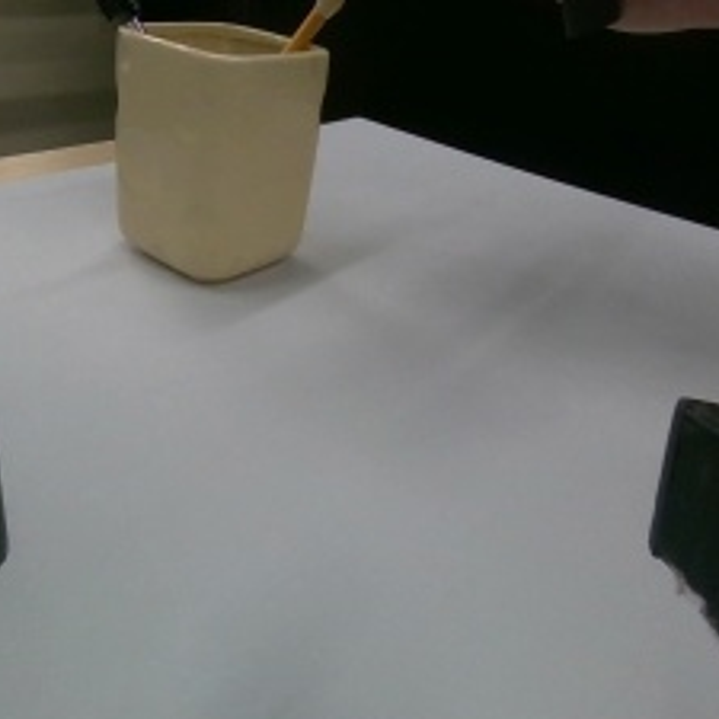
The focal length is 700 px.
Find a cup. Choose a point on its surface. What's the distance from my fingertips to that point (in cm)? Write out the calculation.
Where the fingertips would meet: at (318, 429), depth ≈ 11.4 cm
Cup: at (218, 94), depth ≈ 30.0 cm
Forward = object depth - fingertip depth = 30.0 - 11.4 = 18.6 cm
Right of the fingertips ≈ -2.7 cm
Down from the fingertips ≈ -13.3 cm
Distance = √(forward² + right² + down²) = √(18.6² + (-2.7)² + (-13.3)²) = 23.0 cm
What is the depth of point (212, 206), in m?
0.329
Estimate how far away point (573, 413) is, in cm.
29.8
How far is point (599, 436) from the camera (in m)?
0.287
